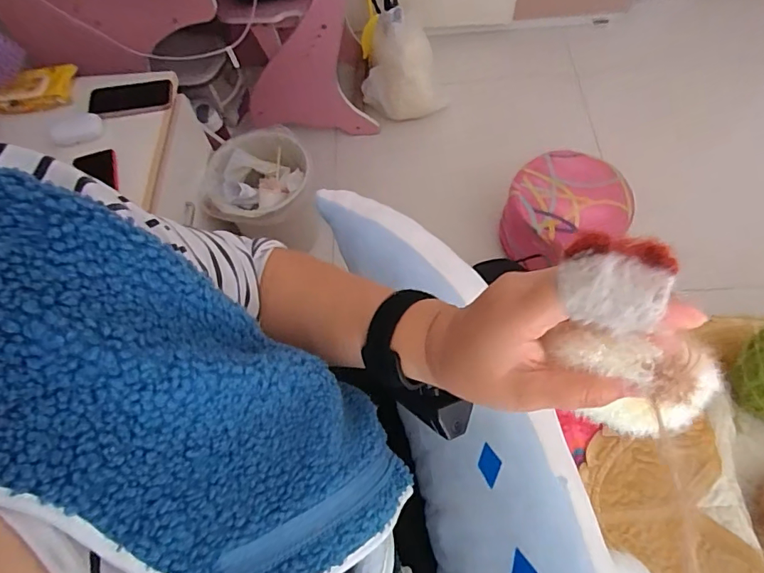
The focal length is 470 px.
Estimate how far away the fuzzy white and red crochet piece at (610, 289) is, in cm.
20.6
